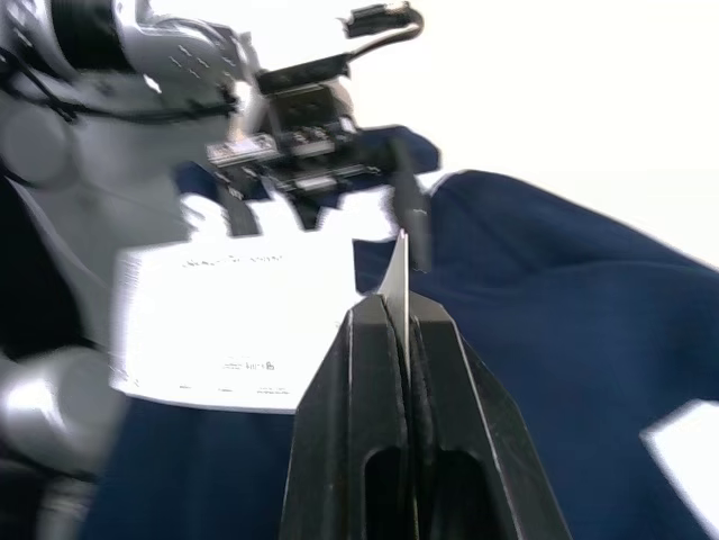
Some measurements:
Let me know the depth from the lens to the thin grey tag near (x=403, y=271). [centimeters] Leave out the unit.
9.1

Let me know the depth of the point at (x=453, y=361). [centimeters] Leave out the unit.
6.9

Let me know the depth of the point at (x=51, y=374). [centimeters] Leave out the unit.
29.2

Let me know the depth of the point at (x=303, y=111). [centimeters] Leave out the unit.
21.4

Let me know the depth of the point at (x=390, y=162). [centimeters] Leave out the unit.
23.1

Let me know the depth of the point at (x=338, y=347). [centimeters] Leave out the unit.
7.6

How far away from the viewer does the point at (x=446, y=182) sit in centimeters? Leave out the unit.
24.0

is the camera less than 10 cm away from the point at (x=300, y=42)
no

